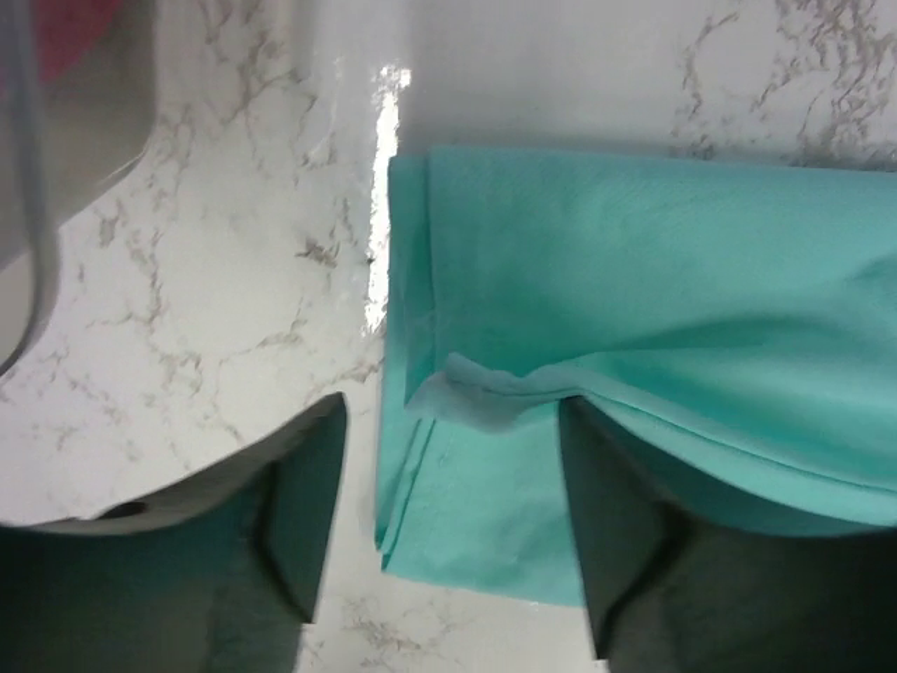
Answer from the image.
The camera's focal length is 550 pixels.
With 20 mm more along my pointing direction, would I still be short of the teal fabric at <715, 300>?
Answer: yes
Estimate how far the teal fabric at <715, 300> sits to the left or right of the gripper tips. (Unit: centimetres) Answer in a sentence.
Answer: Measured left/right from the fingertips, the teal fabric at <715, 300> sits 7.8 cm to the right.
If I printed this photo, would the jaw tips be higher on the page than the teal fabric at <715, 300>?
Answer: No.
